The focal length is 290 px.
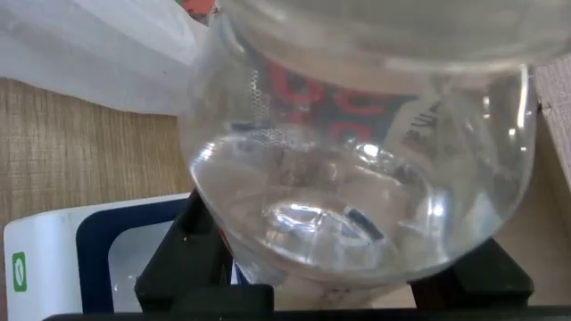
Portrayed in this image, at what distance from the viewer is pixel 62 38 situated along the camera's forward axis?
175 millimetres

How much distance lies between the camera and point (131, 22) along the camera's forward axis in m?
0.178

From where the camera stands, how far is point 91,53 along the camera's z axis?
186mm

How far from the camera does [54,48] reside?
0.583 feet

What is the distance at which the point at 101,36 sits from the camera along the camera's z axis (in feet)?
0.587

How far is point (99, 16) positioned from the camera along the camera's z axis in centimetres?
16.9
